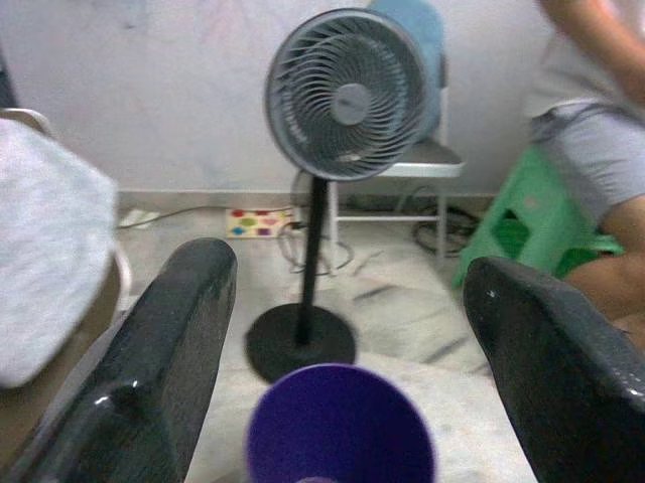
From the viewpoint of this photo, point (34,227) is 29.1 cm away.
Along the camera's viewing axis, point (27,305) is 28.4 cm out.
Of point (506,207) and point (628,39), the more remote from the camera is point (506,207).
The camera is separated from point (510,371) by 8.0 cm.
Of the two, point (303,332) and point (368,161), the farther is point (303,332).
